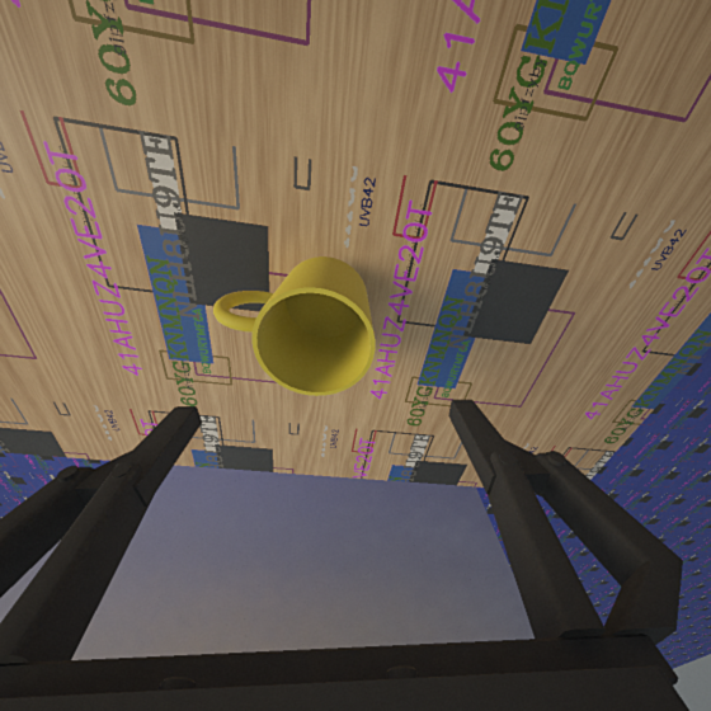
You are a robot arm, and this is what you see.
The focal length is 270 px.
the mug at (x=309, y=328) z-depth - 26.0 cm
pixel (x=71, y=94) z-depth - 17.8 cm
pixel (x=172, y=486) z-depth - 59.3 cm
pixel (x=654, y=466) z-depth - 134.2 cm
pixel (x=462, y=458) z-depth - 36.5 cm
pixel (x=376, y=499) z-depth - 63.2 cm
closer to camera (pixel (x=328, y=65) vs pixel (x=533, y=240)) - pixel (x=328, y=65)
